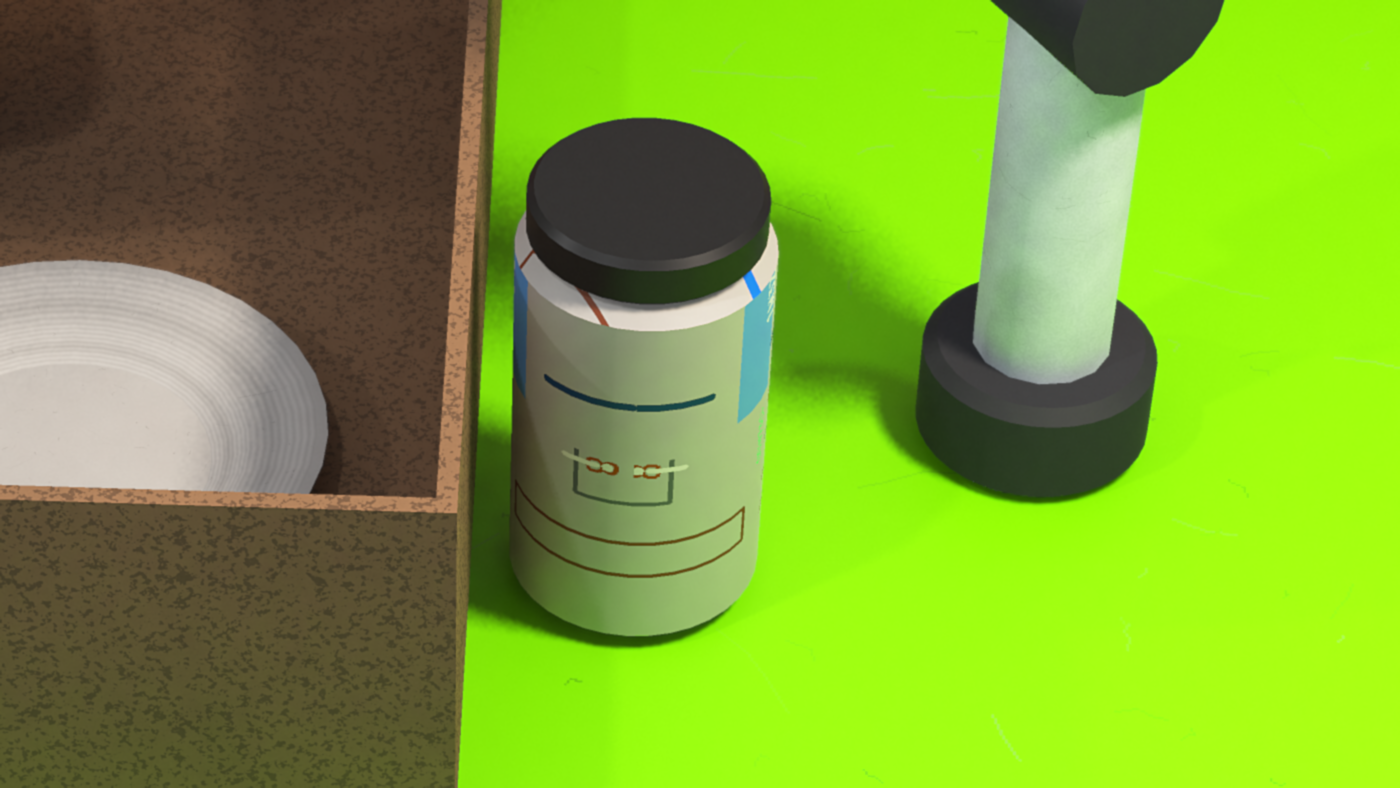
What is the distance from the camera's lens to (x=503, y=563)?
4.004ft

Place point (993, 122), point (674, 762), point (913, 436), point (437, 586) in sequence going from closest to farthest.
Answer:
point (437, 586), point (674, 762), point (913, 436), point (993, 122)

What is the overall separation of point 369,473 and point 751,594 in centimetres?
11.9

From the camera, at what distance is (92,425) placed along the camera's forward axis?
1.25 m

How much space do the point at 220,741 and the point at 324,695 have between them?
3.3cm

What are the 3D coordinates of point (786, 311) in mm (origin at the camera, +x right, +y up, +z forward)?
(27, 25, 1311)

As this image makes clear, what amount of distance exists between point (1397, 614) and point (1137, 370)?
0.338ft

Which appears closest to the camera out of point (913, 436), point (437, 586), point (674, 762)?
point (437, 586)

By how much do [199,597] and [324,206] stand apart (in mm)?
280

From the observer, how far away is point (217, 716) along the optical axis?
110.6 centimetres

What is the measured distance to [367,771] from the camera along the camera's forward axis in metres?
1.12

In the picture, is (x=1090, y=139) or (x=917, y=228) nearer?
(x=1090, y=139)

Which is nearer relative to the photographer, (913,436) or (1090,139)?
(1090,139)

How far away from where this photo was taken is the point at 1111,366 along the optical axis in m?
1.24

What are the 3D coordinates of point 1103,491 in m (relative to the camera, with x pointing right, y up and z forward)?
(0.119, -0.029, 1.255)

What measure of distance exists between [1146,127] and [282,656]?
42.0 centimetres

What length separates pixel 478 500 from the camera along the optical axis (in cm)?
124.0

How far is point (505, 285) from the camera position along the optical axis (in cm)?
131.4

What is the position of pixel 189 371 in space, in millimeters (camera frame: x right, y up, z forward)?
(-151, 7, 1261)

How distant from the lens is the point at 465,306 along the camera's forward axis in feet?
3.67

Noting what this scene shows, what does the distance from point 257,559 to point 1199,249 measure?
393 millimetres

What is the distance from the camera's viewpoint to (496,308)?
51.42 inches
